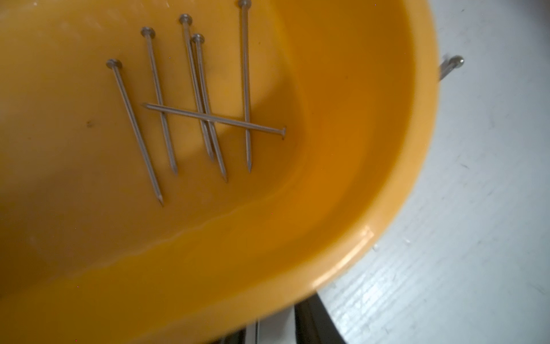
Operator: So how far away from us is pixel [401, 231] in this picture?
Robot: 0.096 m
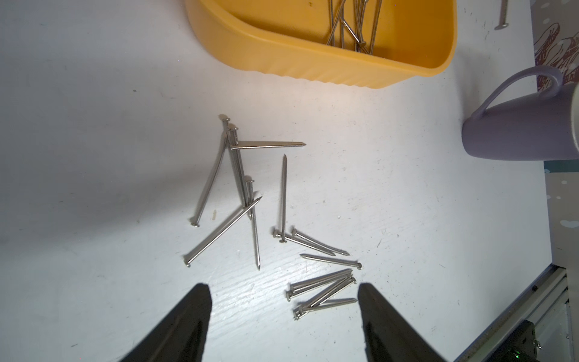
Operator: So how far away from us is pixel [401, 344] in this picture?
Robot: 0.061 m
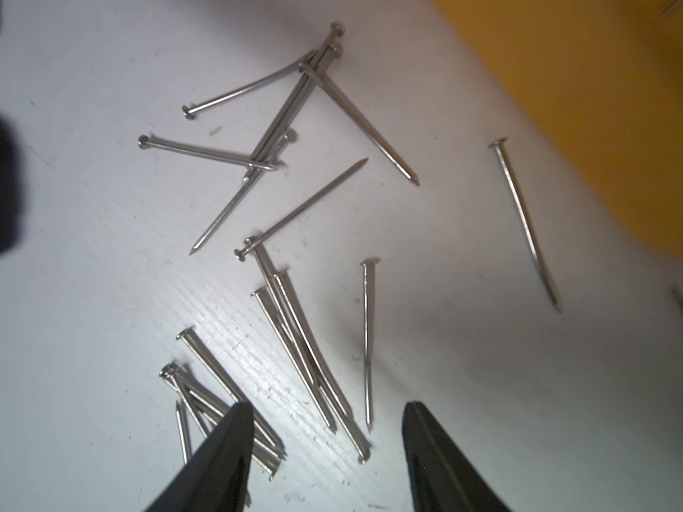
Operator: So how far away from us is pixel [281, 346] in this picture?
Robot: 0.141 m
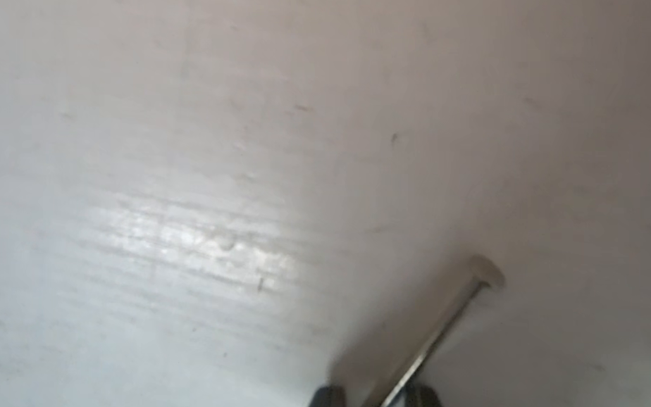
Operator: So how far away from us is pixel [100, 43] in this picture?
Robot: 0.072 m
